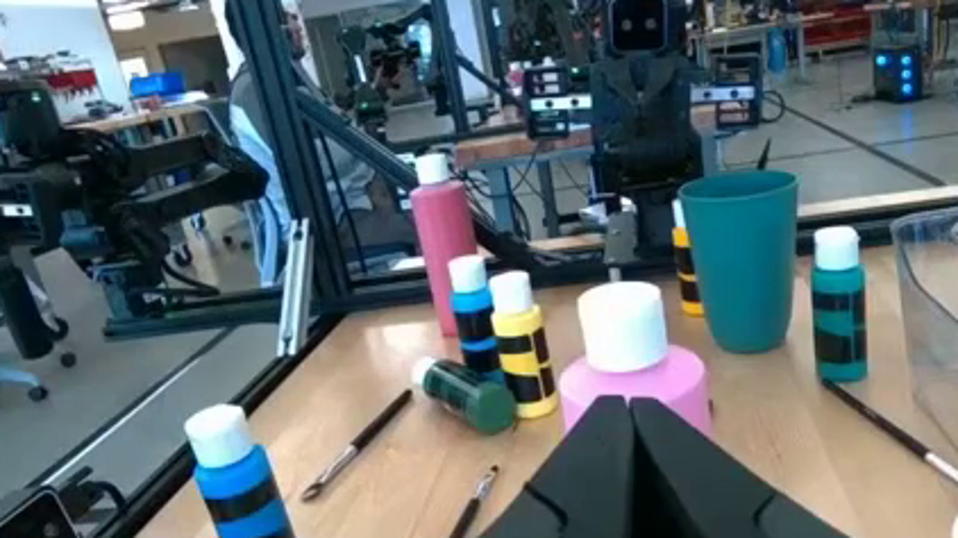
1. For the small green paint bottle at <836, 275> to stay on its side of the gripper but get farther away, must it move left or right in the camera's view?
right
2. A vertical line starts at the photo's centre and slides sideways. To reach a side edge without ever crossing the small green paint bottle at <836, 275>, which way should it slide, right or left?
left
